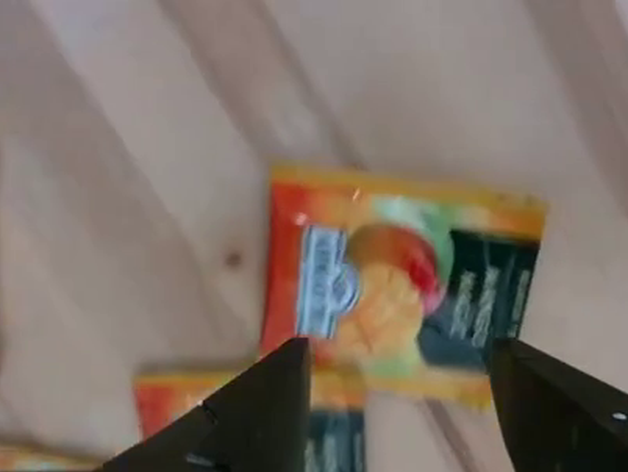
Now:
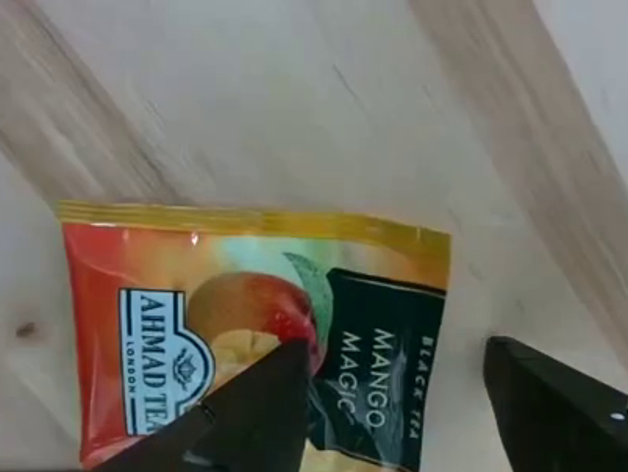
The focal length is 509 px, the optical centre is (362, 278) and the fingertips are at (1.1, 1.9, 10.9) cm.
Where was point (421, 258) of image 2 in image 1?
[523, 220]
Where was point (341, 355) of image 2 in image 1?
[460, 288]
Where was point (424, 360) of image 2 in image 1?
[522, 292]
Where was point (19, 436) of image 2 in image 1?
[214, 338]
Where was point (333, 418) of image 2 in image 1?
[449, 338]
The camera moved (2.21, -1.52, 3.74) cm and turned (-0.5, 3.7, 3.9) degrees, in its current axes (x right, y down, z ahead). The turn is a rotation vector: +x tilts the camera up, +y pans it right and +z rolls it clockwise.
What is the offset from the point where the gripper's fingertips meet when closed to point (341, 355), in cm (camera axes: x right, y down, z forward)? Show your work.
In image 1: (460, 288)
Lens distortion: small
With the camera's turn undone = (460, 288) rotated by (0.5, -3.7, -3.9) degrees = (427, 278)
Shift in x = 427 − 341 = 86 px
Pixels from centre = 427 − 362 = 65 px
Depth = (focal length × move right − pixels from centre × move ahead) / shift = (509 × 2.21 − 65 × 3.74) / 86 = (1124.89 − 243.1) / 86 = 881.79 / 86 = 10.3 cm
Right of the camera = (x − centre x) × depth / focal length = (341 − 362) × 10.3 / 509 = -0.4 cm
Down from the camera = (y − centre y) × depth / focal length = (355 − 278) × 10.3 / 509 = 1.6 cm
Offset = (right, down, depth) − fingertips = (-0.4, 1.6, 10.3) − (1.1, 1.9, 10.9) = (-1.5, -0.3, -0.6) cm
Would closing now pinch that exact spot? yes
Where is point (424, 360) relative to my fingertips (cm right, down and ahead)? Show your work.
In image 1: (522, 292)
Lens distortion: small
With the camera's turn undone = (522, 292) rotated by (0.5, -3.7, -3.9) degrees = (487, 278)
Shift in y = 278 − 360 = -82 px
Pixels from centre = 278 − 278 = 0 px
Depth = (focal length × move down − pixels from centre × move ahead) / shift = (509 × (-1.52) − 0 × 3.74) / (-82) = (-773.68 − 0) / (-82) = -773.68 / (-82) = 9.4 cm
Right of the camera = (x − centre x) × depth / focal length = (424 − 362) × 9.4 / 509 = 1.1 cm
Down from the camera = (y − centre y) × depth / focal length = (360 − 278) × 9.4 / 509 = 1.5 cm
Offset = (right, down, depth) − fingertips = (1.1, 1.5, 9.4) − (1.1, 1.9, 10.9) = (0.0, -0.4, -1.5) cm
Would closing now pinch that exact spot? yes
